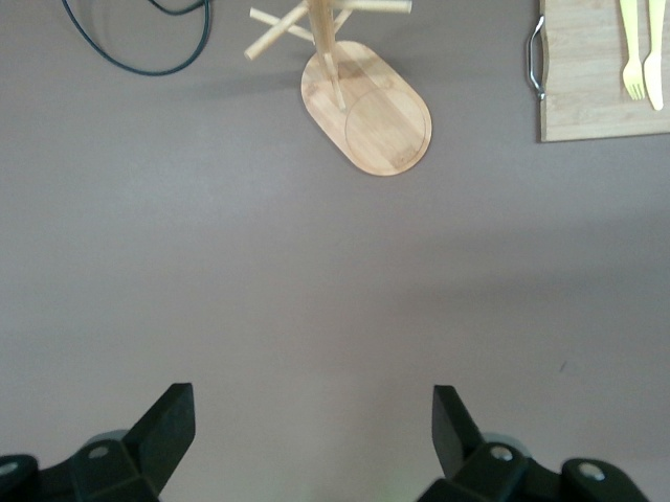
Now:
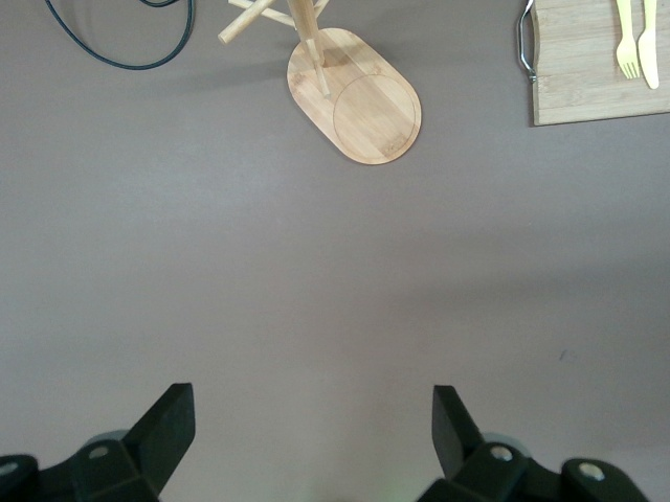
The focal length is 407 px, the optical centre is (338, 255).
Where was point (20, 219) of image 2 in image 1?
[30, 219]
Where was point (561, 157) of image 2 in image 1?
[567, 173]
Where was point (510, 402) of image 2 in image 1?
[510, 411]
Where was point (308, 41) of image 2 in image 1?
[325, 55]
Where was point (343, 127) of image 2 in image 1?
[355, 138]
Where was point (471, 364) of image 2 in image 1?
[473, 374]
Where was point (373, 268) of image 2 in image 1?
[380, 277]
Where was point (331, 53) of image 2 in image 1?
[345, 66]
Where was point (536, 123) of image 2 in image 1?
[543, 140]
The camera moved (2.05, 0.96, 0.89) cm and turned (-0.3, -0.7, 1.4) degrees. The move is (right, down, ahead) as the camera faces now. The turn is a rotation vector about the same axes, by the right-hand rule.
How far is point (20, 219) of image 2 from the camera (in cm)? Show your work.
In image 1: (30, 219)
Lens distortion: small
With the camera's turn undone = (30, 219) rotated by (0.3, 0.7, -1.4) degrees = (37, 225)
Parallax in x = 37 − 20 = 17 px
Pixels from centre = 37 − 338 = -301 px
Depth = (focal length × move right − pixels from centre × move ahead) ÷ parallax = (407 × 2.05 − (-301) × 0.89) ÷ 17 = (834.35 − (-267.89)) ÷ 17 = 1102.24 ÷ 17 = 64.8 cm
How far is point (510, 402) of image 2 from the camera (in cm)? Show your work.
In image 1: (510, 411)
Lens distortion: small
With the camera's turn undone = (510, 411) rotated by (0.3, 0.7, -1.4) degrees = (519, 405)
Parallax in x = 519 − 510 = 9 px, too small to triangulate
Estimated depth ≈ 65.6 cm
